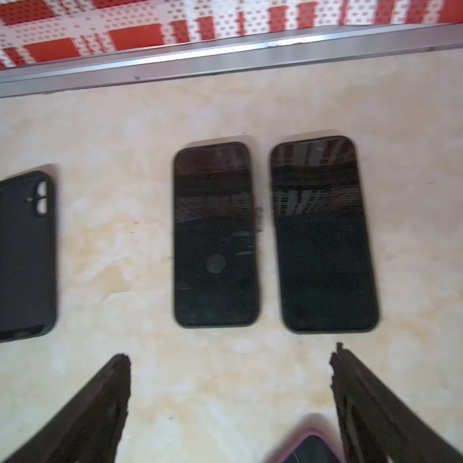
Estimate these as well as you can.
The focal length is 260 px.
On the image's horizontal axis, does the purple-edged phone fall left or right of the phone case at pixel (19, 278)?
Answer: right
in the photo, does the purple-edged phone have to go down or up to get to the phone case at pixel (19, 278)?
Answer: up
